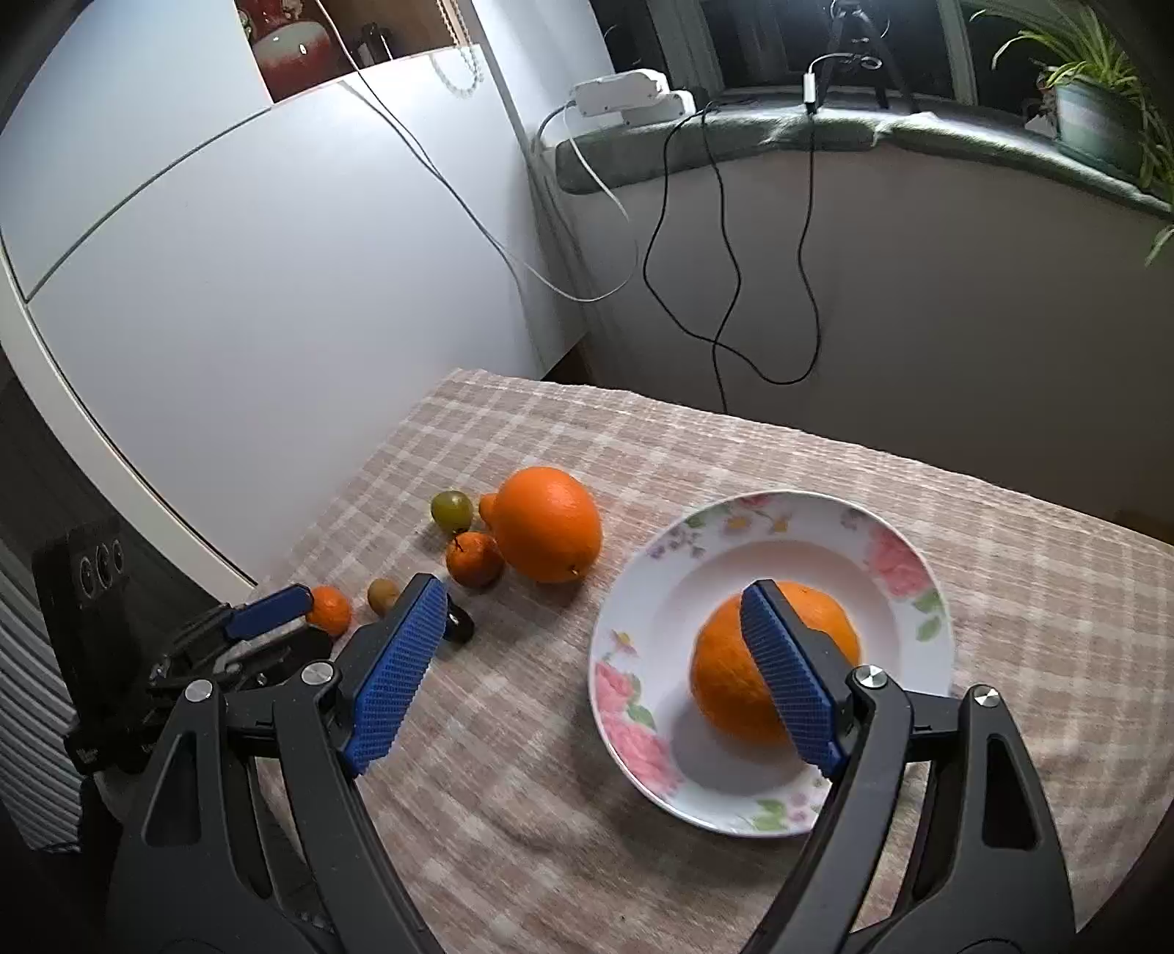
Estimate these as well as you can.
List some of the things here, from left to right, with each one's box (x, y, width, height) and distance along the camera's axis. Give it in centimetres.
orange fruit: [305, 586, 46, 52], 28.9 cm
small brown fruit: [367, 578, 34, 39], 29.5 cm
green round fruit: [431, 490, 43, 45], 32.9 cm
orange fruit: [445, 531, 59, 57], 28.7 cm
orange fruit: [490, 467, 112, 116], 24.6 cm
white power adapter: [572, 69, 124, 57], 41.5 cm
white floral plate: [588, 490, 366, 347], 19.0 cm
orange fruit: [690, 581, 170, 163], 15.6 cm

